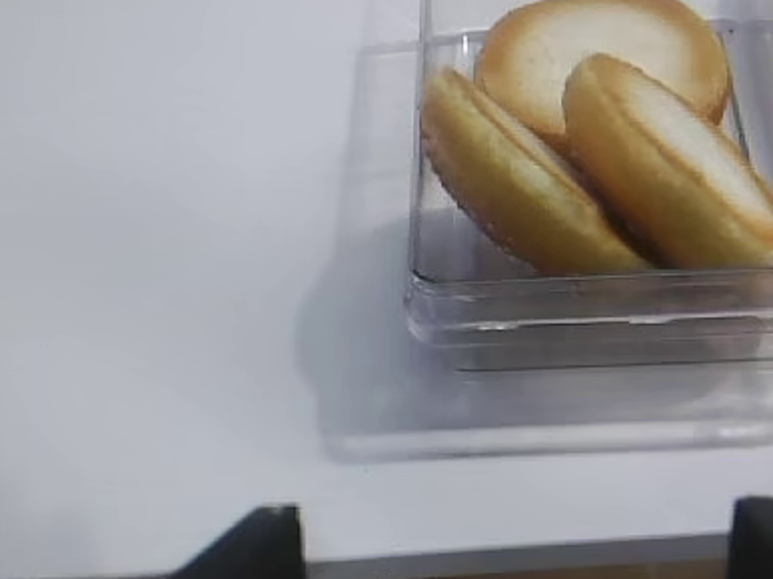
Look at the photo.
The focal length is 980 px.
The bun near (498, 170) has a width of 29 millimeters.
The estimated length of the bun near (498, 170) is 72 millimeters.
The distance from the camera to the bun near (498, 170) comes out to 260 millimeters.
